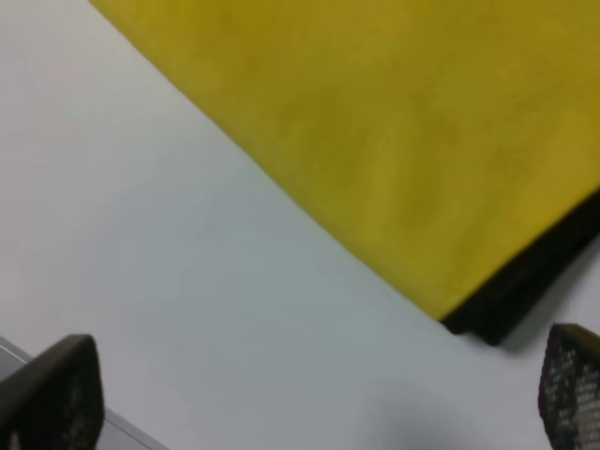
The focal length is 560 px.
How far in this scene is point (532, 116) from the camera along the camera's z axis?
208 millimetres

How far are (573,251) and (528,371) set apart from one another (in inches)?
2.05

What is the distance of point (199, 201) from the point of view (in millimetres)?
261

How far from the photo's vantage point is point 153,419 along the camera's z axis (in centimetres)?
27.6

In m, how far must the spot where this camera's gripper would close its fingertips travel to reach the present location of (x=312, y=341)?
0.136

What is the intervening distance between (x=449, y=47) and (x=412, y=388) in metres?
0.141

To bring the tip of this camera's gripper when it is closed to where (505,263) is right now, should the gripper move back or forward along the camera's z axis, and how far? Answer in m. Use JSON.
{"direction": "forward", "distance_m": 0.086}

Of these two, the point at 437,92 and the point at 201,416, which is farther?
the point at 201,416

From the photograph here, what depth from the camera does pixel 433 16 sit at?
0.702 feet

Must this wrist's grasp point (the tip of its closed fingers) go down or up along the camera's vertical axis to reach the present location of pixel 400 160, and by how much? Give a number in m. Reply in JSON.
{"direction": "up", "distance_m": 0.056}

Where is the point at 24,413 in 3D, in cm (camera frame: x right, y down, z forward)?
(-4.3, 2.9, 8.9)

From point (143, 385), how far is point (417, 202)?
0.160 metres

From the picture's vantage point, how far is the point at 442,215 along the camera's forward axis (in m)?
0.212

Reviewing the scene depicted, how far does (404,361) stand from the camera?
0.805 ft

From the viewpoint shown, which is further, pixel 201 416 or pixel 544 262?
pixel 201 416

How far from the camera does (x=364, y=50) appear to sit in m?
0.218

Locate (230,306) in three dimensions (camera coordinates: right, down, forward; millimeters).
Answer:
(-31, 36, 262)

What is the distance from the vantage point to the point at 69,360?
10.4 centimetres

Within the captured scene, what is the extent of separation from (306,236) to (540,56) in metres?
0.116

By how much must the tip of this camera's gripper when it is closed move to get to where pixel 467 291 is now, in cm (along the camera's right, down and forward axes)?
(5.8, -0.8, 8.9)

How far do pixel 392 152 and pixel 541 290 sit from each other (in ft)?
0.276

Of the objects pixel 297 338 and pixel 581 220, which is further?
pixel 297 338

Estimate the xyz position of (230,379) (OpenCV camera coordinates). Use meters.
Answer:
(-0.032, 0.071, 0.265)

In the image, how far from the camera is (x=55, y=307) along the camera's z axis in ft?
0.924

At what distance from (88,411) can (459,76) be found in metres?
0.170
